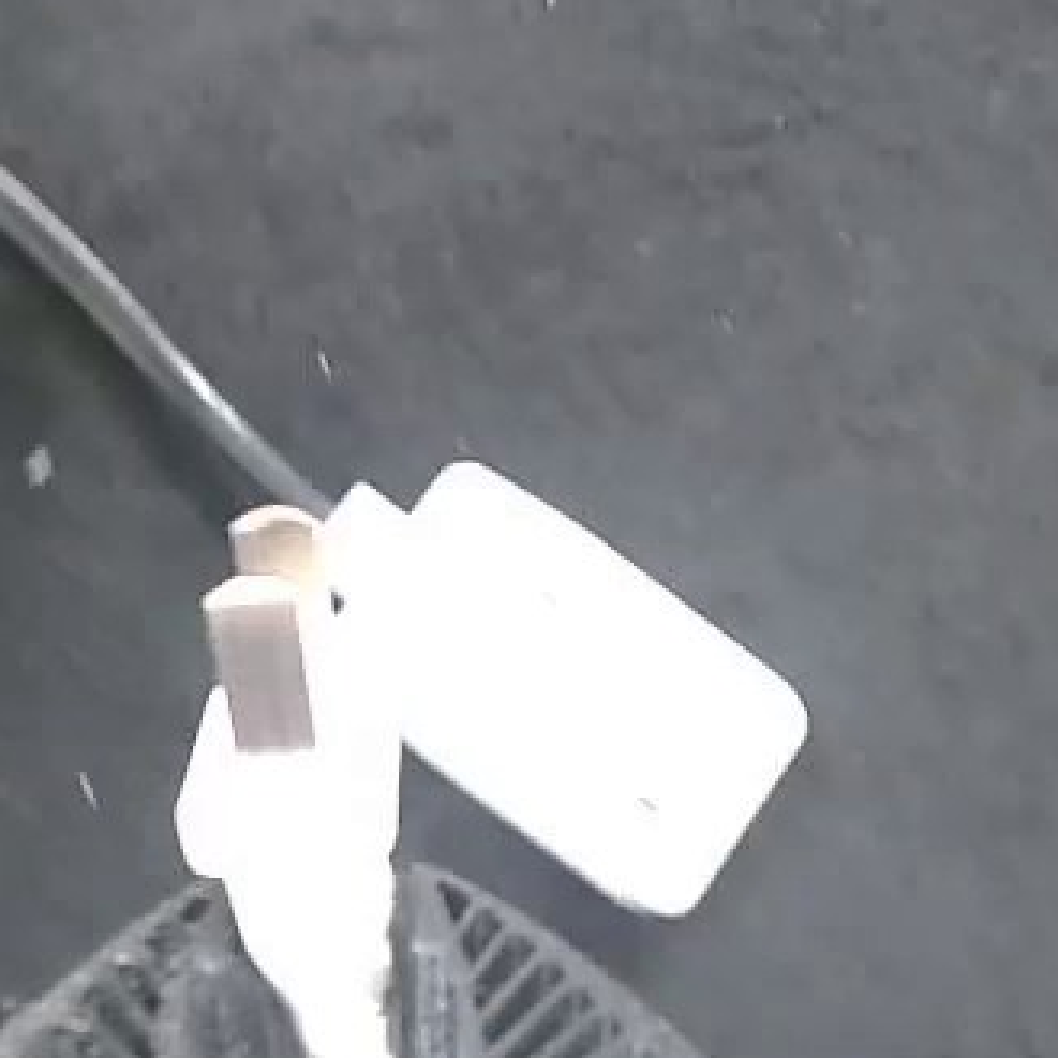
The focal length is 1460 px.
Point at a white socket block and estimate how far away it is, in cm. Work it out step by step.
Location: (583, 699)
Endpoints: (395, 562), (748, 827)
Apparent size = √((748 − 395)² + (827 − 562)²) = 441 px
Real size ≈ 5.0 cm
Distance = focal length × real size ÷ apparent size = 1460 × 5.0 ÷ 441 = 16.6 cm
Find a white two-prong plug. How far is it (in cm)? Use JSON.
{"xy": [284, 831], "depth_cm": 11.3}
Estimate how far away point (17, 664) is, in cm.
17.4
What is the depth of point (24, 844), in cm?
17.2
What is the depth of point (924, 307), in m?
0.189
